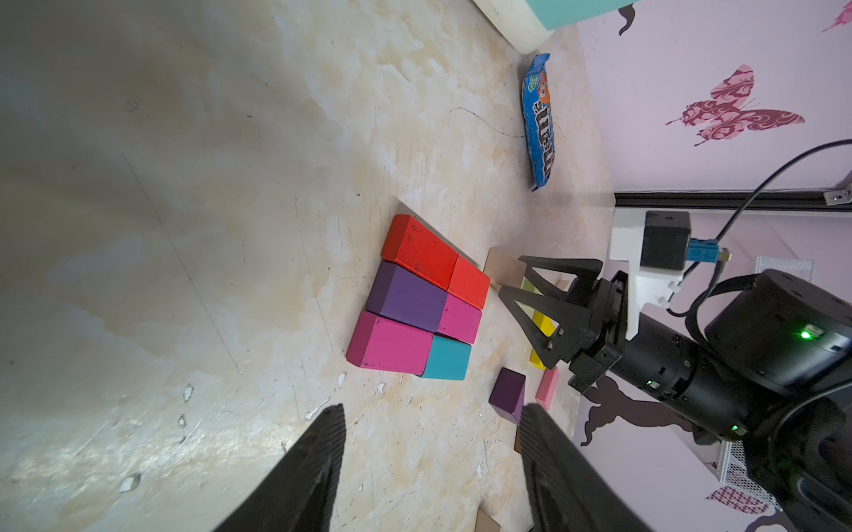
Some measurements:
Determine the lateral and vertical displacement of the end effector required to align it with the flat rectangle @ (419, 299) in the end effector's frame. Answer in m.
Move 0.007 metres left and 0.027 metres down.
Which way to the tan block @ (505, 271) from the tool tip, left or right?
Right, I think.
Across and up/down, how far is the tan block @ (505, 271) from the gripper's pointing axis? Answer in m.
You'd move 0.077 metres right and 0.062 metres down.
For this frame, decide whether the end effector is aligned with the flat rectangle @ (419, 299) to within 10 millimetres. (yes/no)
no
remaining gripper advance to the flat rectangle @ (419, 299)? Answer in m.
Around 0.104 metres forward.
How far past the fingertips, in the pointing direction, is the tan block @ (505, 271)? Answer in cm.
Around 20.0 centimetres forward.
